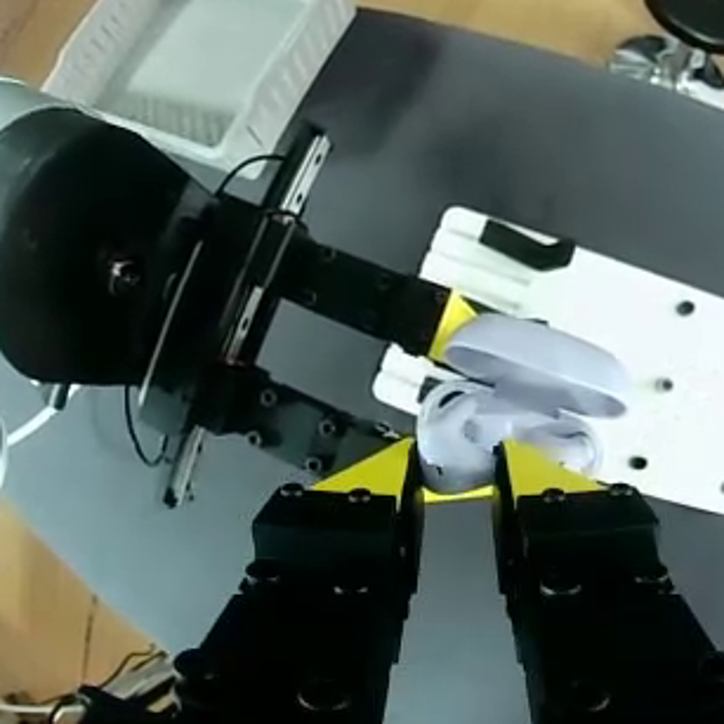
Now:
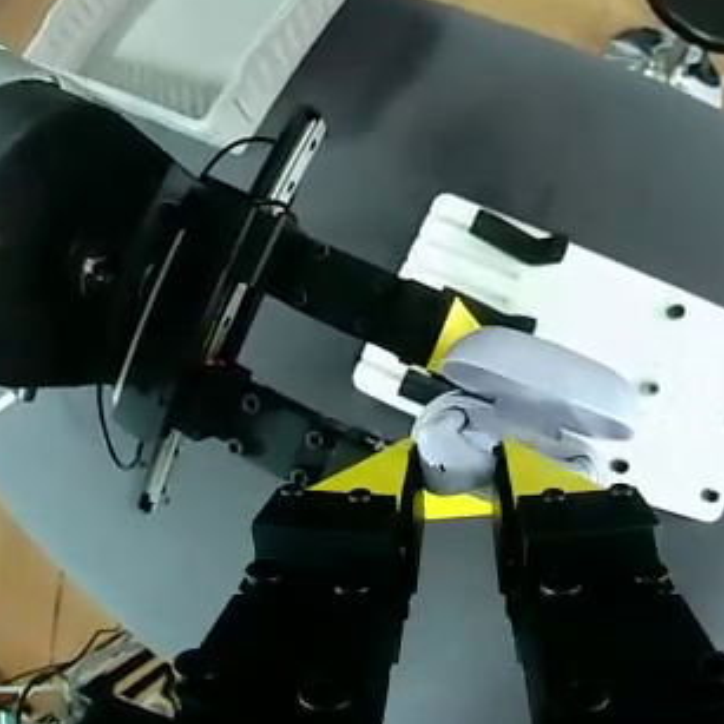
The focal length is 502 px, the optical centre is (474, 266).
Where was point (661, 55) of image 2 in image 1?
[666, 61]
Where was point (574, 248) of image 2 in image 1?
[581, 252]
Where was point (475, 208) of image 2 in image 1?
[483, 219]
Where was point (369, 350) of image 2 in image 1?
[388, 359]
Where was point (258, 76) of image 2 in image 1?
[269, 103]
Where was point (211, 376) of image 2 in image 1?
[230, 374]
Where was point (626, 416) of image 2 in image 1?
[622, 393]
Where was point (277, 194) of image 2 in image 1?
[286, 205]
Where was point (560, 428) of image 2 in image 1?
[558, 408]
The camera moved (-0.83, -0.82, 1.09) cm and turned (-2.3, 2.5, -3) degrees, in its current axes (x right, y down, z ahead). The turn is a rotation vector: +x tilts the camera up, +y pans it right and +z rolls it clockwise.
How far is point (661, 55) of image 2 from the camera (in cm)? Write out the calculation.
Match in image 1: (666, 61)
Lens distortion: too large to triangulate
Depth by eye ≈ 124.1 cm
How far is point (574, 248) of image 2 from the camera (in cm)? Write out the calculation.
Match in image 1: (581, 252)
Lens distortion: small
Without the rotation = (581, 252) rotated by (2.3, -2.5, 3) degrees = (560, 237)
Shift in x = 560 − 574 = -14 px
Pixels from centre = 560 − 474 = 86 px
Depth = (focal length × move right − pixels from centre × move ahead) / shift = (502 × (-0.83) − 86 × 1.09) / (-14) = (-416.66 − 93.74) / (-14) = -510.4 / (-14) = 36.5 cm
